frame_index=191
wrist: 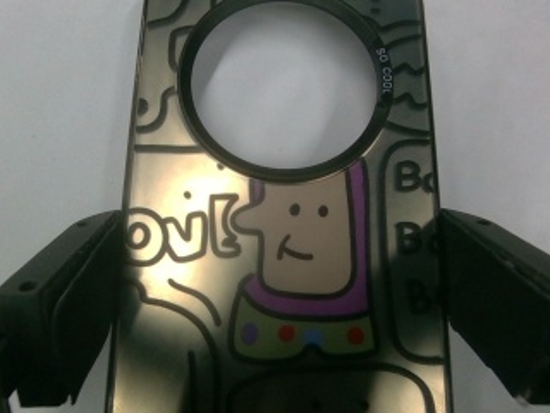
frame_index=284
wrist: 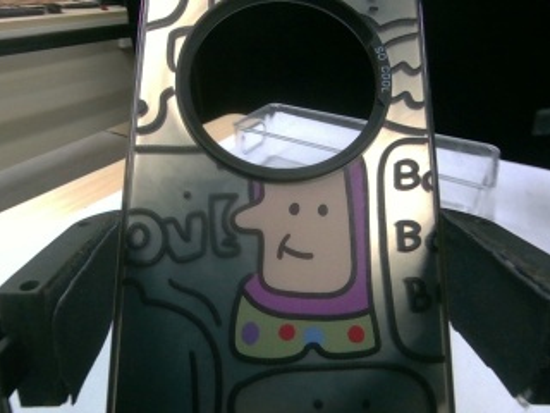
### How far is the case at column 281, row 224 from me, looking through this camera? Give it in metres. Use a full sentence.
From the viewpoint of this photo, the case at column 281, row 224 is 0.082 m away.

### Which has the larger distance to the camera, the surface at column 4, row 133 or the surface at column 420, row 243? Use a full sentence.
When the surface at column 4, row 133 and the surface at column 420, row 243 are compared by camera distance, the farther is the surface at column 4, row 133.

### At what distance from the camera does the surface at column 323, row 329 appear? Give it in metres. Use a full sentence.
The camera is separated from the surface at column 323, row 329 by 0.079 m.

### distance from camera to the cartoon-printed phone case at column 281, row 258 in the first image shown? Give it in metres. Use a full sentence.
The camera is separated from the cartoon-printed phone case at column 281, row 258 in the first image shown by 0.081 m.

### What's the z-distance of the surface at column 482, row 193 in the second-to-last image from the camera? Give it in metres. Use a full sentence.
Along the camera's viewing axis, the surface at column 482, row 193 in the second-to-last image is 0.112 m out.

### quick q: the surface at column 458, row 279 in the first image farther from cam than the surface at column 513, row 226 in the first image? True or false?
False.

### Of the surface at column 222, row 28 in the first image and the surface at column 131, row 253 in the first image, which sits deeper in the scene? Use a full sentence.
Of the two, the surface at column 222, row 28 in the first image and the surface at column 131, row 253 in the first image, the farther is the surface at column 222, row 28 in the first image.

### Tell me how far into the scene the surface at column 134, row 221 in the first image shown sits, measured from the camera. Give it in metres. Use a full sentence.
In camera coordinates, the surface at column 134, row 221 in the first image shown has a depth of 0.080 m.

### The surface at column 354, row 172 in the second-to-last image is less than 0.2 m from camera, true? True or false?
True.

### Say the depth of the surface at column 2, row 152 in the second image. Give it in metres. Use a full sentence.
The image puts the surface at column 2, row 152 in the second image at a depth of 1.299 m.

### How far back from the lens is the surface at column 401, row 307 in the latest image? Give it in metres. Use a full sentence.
Along the camera's viewing axis, the surface at column 401, row 307 in the latest image is 0.081 m out.

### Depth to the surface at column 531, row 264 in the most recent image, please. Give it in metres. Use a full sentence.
Measured from the camera, the surface at column 531, row 264 in the most recent image is 0.068 m away.

